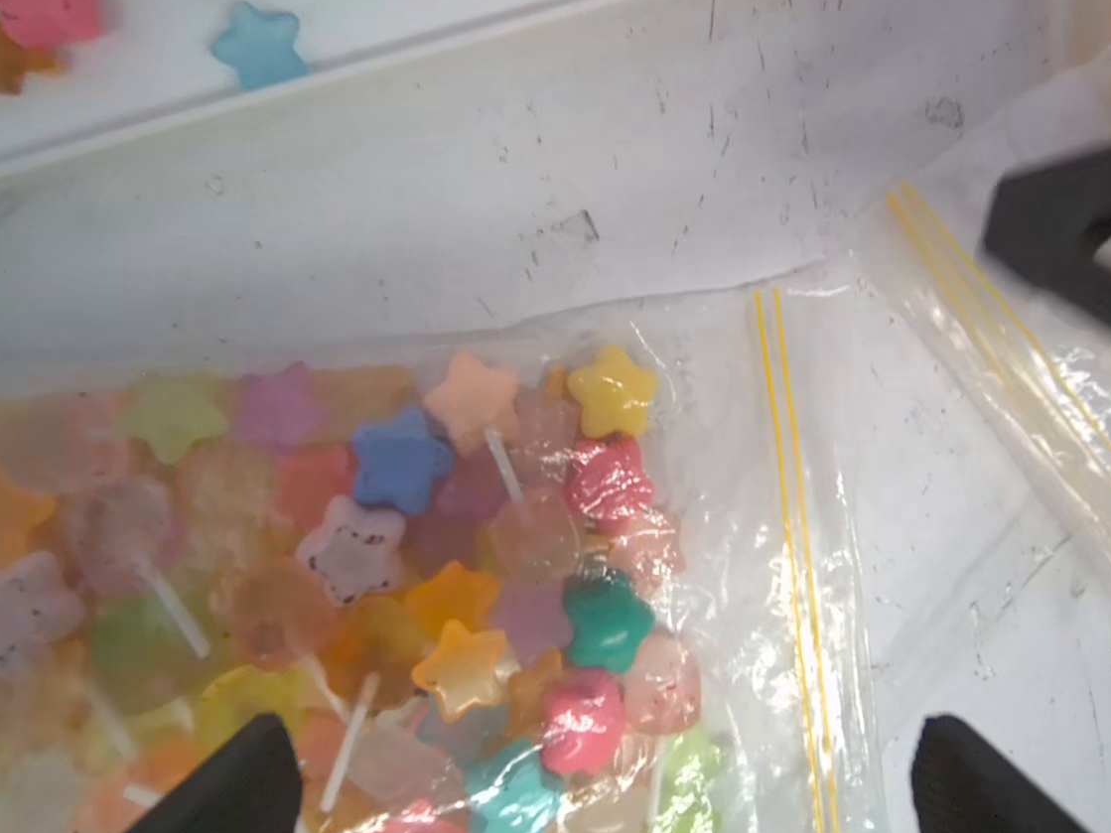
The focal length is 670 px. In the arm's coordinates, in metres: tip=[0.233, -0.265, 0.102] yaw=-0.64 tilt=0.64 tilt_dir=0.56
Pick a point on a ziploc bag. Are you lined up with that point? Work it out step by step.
Ziploc bag: pixel (548, 642)
Where the gripper would land if lowered straight down: (539, 633)
Offset right in the image ≈ 0.003 m
Offset up in the image ≈ -0.002 m
Image right, in the arm's axes = (cos(yaw), sin(yaw)) = (cos(-0.64), sin(-0.64)) = (0.802, -0.597)
Image up, in the arm's axes = (-sin(yaw), cos(yaw)) = (0.597, 0.802)
Move = offset right × image right + offset up × image up = 0.003 × (0.802, -0.597) + (-0.002) × (0.597, 0.802) = (0.001, -0.003) m
New position = tip + move = (0.233, -0.265) + (0.001, -0.003) = (0.234, -0.268) m
Distance to move = √(0.001² + (-0.003)²) = 0.003 m
Lined up (within 0.02 m)? 0.003 < 0.02, so yes
